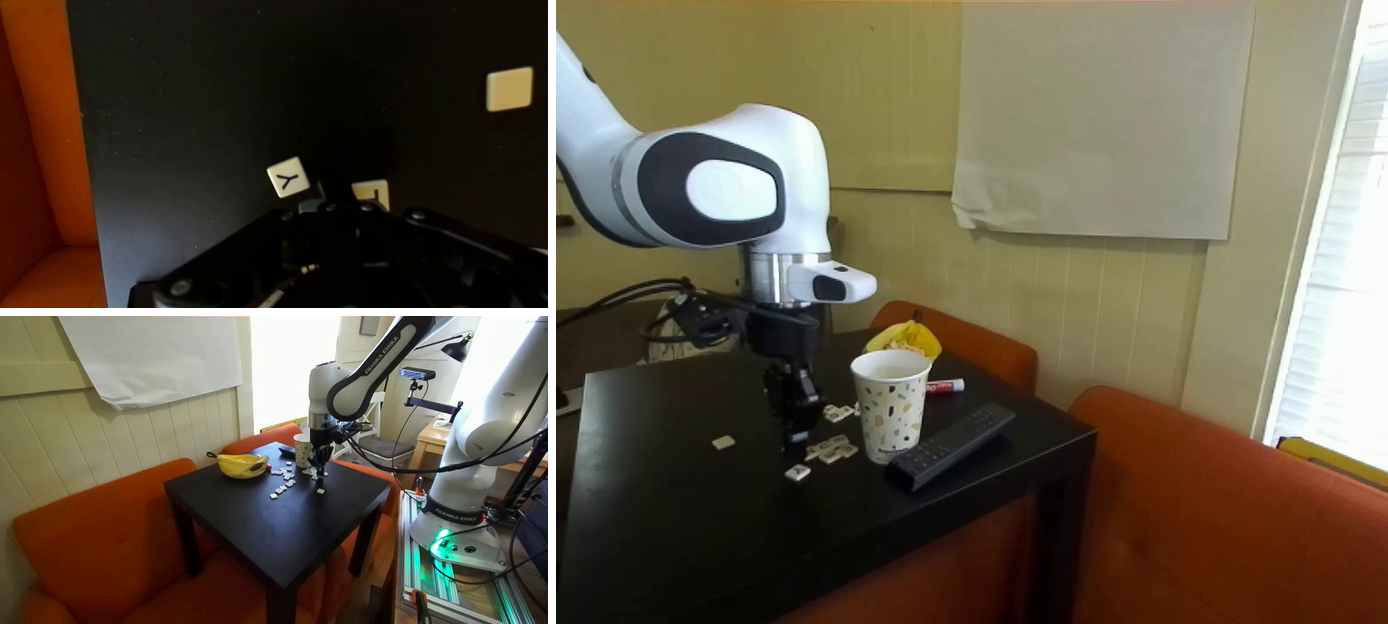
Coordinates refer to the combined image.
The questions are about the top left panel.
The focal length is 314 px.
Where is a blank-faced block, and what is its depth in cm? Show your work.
Pixel: (510, 88)
Edge pixels: (506, 69), (513, 109)
Size in the image = sqrt((513 - 506)^2 + (109 - 69)^2) = 41 px
Real size ≈ 2.0 cm
Depth = focal length * real size / size in the image = 314 * 2.0 / 41 = 15.3 cm
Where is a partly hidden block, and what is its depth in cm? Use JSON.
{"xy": [371, 192], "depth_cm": 17.6}
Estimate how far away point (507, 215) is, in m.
0.177
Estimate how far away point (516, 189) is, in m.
0.172
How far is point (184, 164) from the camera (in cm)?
18.0
